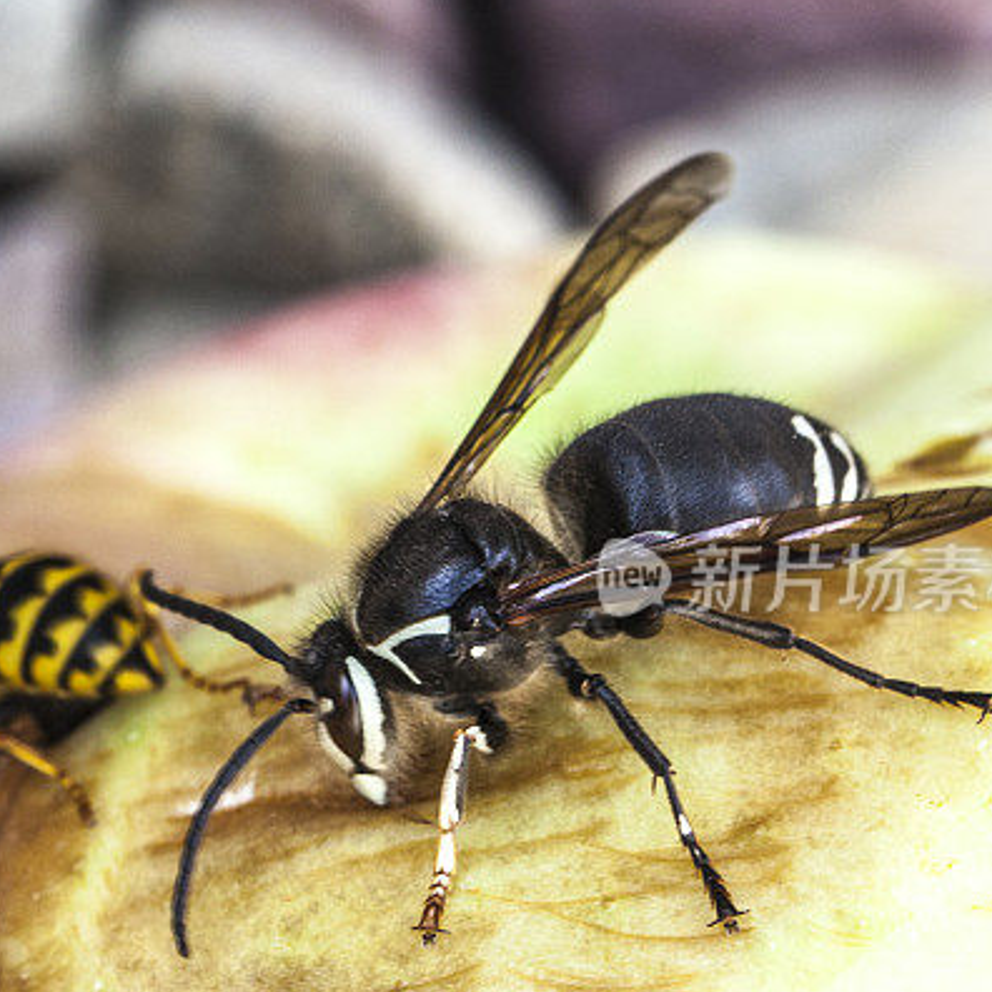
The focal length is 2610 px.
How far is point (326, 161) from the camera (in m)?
0.134
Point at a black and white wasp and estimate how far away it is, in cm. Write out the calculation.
Position in the image: (564, 582)
Opposite edges: (174, 890), (812, 417)
Apparent size = √((812 - 174)² + (890 - 417)²) = 794 px
Actual size ≈ 2.1 cm
Distance = focal length · actual size / apparent size = 2610 · 2.1 / 794 = 6.9 cm
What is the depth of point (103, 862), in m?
0.068
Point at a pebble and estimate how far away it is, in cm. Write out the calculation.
Position in the image: (291, 156)
Opposite edges: (101, 121), (557, 206)
Apparent size = √((557 - 101)² + (206 - 121)²) = 464 px
Actual size ≈ 2.4 cm
Distance = focal length · actual size / apparent size = 2610 · 2.4 / 464 = 13.5 cm
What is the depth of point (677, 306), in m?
0.096
